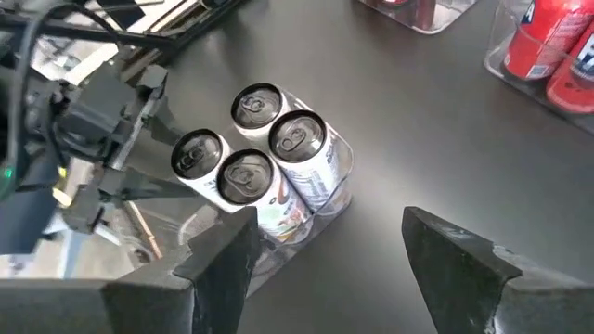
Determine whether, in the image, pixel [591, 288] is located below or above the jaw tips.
below
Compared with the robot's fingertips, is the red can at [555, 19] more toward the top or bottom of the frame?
top
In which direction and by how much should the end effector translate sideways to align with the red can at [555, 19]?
0.26 m to the right
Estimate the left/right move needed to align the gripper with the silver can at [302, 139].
0.01 m to the left
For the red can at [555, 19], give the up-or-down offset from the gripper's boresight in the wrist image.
0.09 m up
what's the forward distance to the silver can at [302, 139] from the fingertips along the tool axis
about 0.16 m
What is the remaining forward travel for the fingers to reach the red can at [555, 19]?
about 0.26 m
